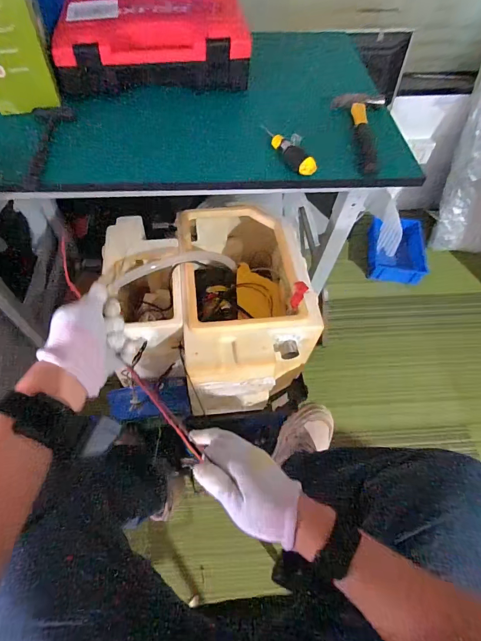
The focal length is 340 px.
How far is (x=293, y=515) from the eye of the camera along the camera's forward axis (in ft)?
1.119

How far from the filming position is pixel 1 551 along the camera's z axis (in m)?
0.254

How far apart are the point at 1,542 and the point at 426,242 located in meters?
1.664

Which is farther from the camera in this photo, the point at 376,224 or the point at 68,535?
the point at 376,224

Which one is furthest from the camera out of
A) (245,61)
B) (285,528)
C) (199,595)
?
(199,595)

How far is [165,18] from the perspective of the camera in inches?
25.52

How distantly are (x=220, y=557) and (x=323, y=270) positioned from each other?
78.5cm

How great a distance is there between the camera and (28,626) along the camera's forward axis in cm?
34.7

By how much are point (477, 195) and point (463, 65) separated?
0.500 metres

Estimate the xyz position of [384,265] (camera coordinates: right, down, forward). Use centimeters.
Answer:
(57.7, -22.1, 143.9)

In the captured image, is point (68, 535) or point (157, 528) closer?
point (68, 535)

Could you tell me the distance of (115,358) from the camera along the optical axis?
0.377m

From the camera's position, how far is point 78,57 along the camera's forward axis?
23.92 inches

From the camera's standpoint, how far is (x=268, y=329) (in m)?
0.583

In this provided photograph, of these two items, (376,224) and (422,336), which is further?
(422,336)

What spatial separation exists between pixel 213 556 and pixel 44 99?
1.115 m

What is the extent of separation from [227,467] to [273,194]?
0.998 metres

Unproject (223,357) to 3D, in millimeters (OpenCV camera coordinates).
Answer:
(-30, 60, 553)

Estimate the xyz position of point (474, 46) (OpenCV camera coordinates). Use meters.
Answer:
(0.857, -1.012, 1.336)

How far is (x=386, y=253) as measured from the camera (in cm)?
142.7

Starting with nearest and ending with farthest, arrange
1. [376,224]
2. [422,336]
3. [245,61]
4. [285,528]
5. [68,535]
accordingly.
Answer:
1. [285,528]
2. [68,535]
3. [245,61]
4. [376,224]
5. [422,336]

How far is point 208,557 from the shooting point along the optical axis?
35.01 inches

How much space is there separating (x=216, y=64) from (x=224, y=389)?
1.992 feet
